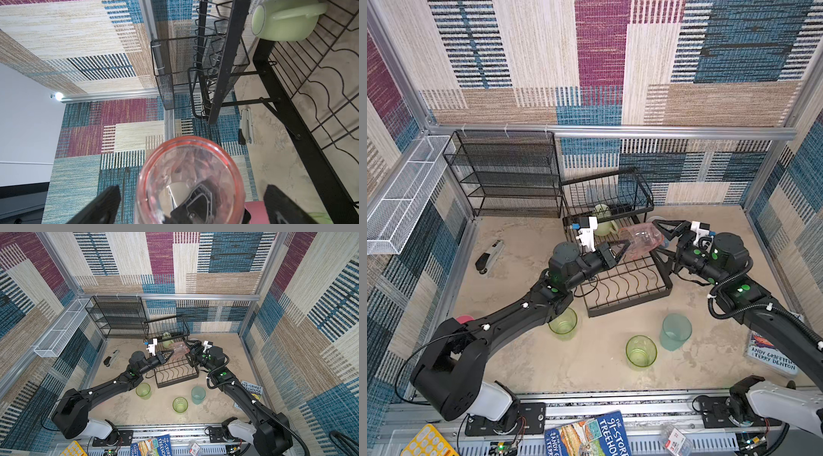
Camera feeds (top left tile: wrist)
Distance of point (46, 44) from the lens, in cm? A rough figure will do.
53

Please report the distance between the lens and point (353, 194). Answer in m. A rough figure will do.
0.26

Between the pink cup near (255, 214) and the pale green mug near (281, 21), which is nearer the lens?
pale green mug

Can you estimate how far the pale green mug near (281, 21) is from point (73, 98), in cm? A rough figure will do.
98

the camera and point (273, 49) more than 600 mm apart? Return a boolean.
False

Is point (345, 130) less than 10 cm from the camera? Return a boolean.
False

